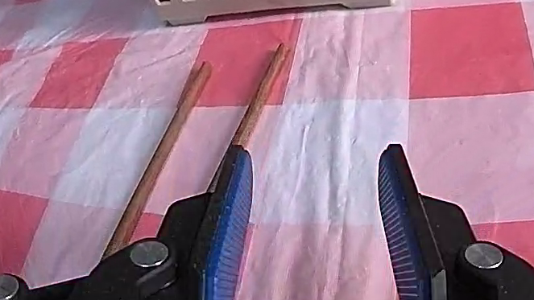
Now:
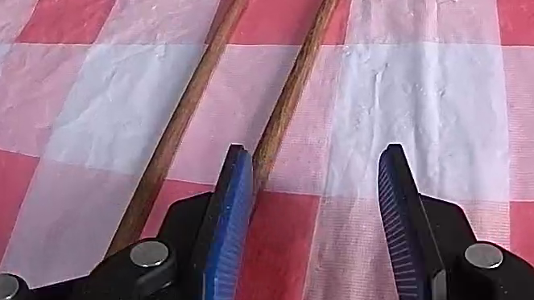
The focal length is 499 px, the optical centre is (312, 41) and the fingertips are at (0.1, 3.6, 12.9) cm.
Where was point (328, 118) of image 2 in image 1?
[265, 163]
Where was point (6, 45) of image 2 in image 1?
[22, 109]
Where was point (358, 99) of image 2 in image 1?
[288, 147]
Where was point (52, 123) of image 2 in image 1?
[60, 171]
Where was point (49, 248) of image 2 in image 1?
[55, 268]
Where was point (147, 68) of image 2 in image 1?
[133, 127]
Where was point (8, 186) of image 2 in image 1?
[24, 222]
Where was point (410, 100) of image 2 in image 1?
[328, 147]
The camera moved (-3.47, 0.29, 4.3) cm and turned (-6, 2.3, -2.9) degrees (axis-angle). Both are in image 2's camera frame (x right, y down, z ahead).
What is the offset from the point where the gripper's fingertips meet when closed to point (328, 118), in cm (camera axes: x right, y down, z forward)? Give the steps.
In image 1: (265, 163)
Lens distortion: small
Without the rotation = (265, 163) rotated by (6, -2.3, 2.9) degrees = (241, 106)
Shift in x = 241 − 328 = -87 px
Pixels from centre = 241 − 312 = -71 px
Depth = (focal length × move right − pixels from centre × move ahead) / shift = (499 × (-3.47) − (-71) × 4.3) / (-87) = (-1731.53 − (-305.3)) / (-87) = -1426.23 / (-87) = 16.4 cm
Right of the camera = (x − centre x) × depth / focal length = (328 − 312) × 16.4 / 499 = 0.5 cm
Down from the camera = (y − centre y) × depth / focal length = (118 − 41) × 16.4 / 499 = 2.5 cm
From the fingertips = (right, down, depth) − fingertips = (0.5, 2.5, 16.4) − (0.1, 3.6, 12.9) = (0.4, -1.1, 3.5) cm
Would the fingertips close on that exact spot? no
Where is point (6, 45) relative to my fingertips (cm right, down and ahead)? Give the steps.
In image 1: (22, 109)
Lens distortion: too large to triangulate
Depth ≈ 22.1 cm
Right of the camera ≈ -15.7 cm
Down from the camera ≈ 0.2 cm
From the fingertips = (right, down, depth) − fingertips = (-15.7, 0.2, 22.1) − (0.1, 3.6, 12.9) = (-15.8, -3.4, 9.2) cm
Would the fingertips close on that exact spot? no
